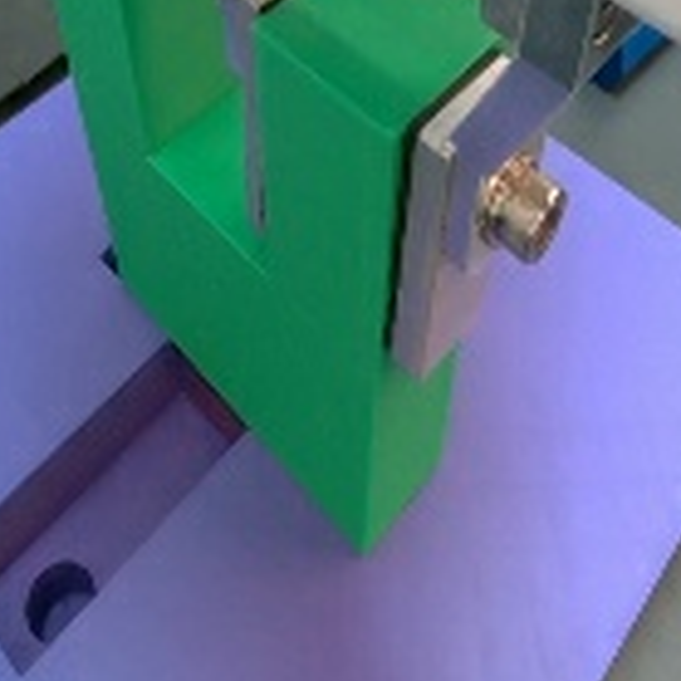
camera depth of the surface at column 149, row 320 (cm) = 22.4
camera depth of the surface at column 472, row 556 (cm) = 19.0
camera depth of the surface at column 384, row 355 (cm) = 15.1
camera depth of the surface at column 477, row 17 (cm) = 13.2
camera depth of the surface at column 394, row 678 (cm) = 17.4
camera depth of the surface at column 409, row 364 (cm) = 14.6
